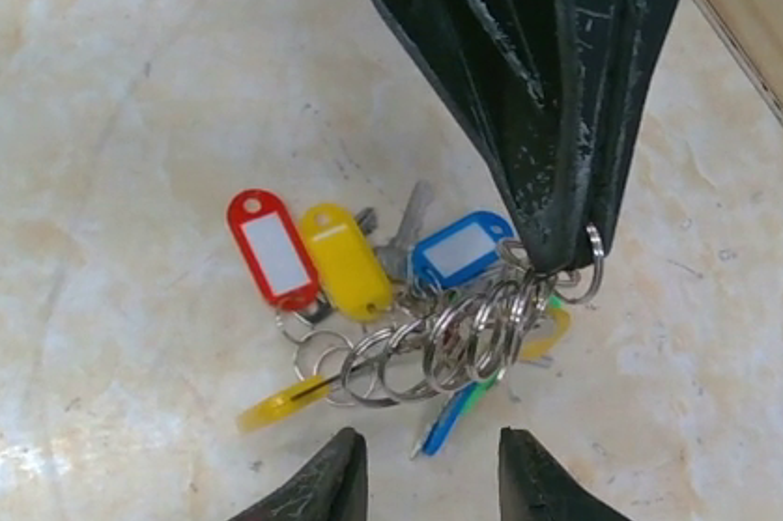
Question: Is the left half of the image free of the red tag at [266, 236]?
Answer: no

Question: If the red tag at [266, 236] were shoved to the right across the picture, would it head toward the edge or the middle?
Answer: the middle

